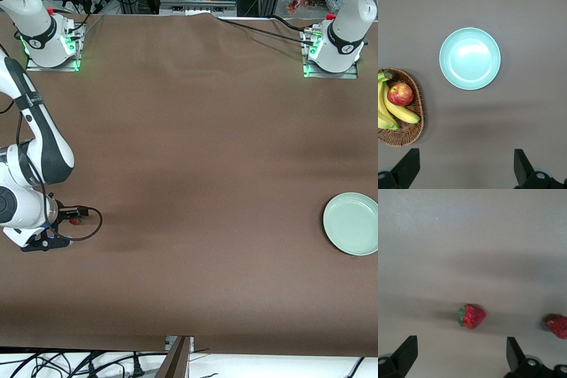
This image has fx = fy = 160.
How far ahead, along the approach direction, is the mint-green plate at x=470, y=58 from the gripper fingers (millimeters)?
About 381 mm.

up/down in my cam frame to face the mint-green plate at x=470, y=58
Up.

